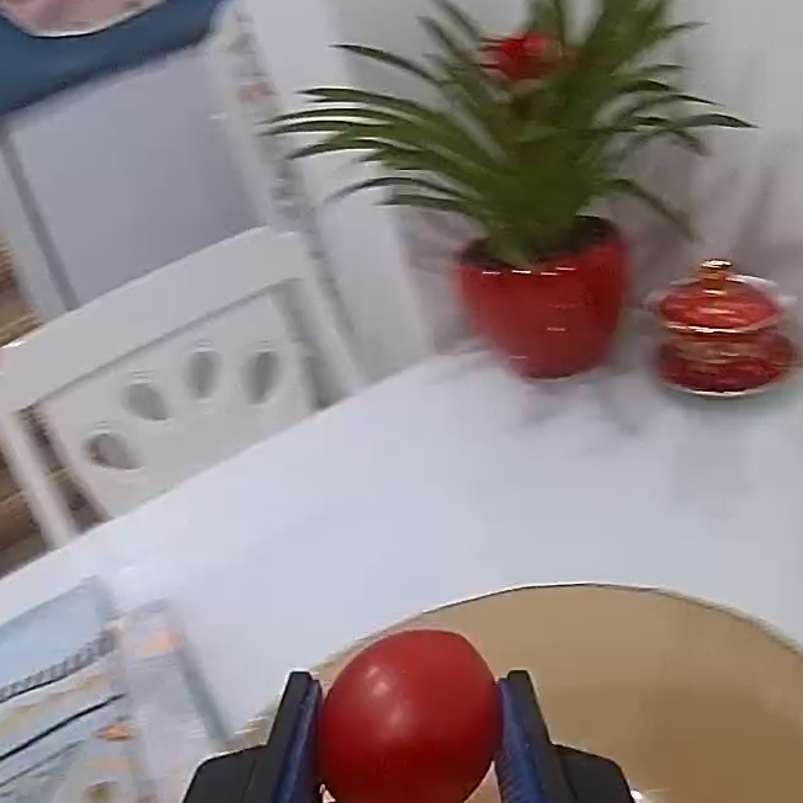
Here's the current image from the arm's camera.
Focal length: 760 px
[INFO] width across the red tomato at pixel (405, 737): 3.1 centimetres.
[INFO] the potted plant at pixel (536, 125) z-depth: 51.4 centimetres.
